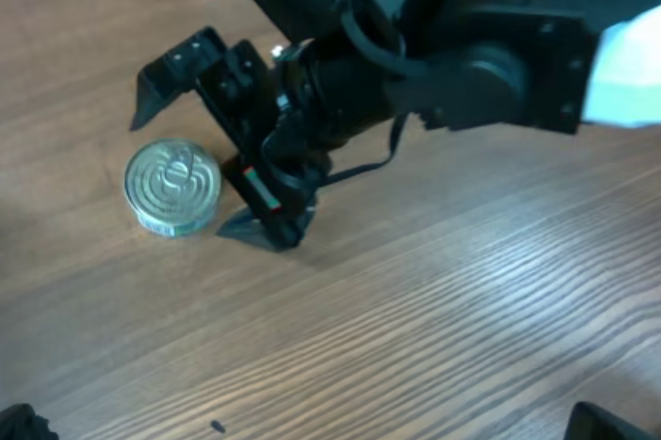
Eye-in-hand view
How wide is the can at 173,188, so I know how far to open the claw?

7.3 centimeters.

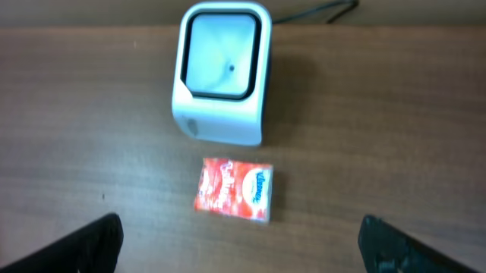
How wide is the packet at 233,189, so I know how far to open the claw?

7.0 centimeters.

